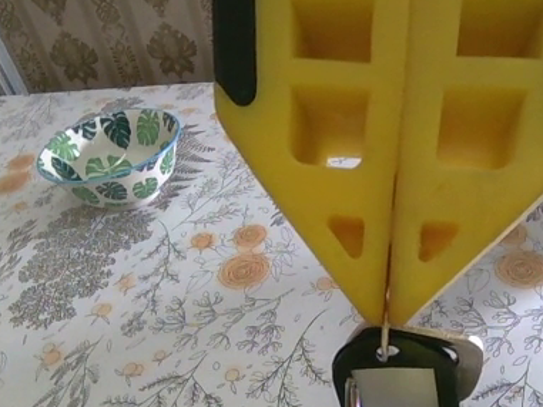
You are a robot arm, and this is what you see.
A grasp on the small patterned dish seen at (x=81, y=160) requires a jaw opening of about 12 cm.
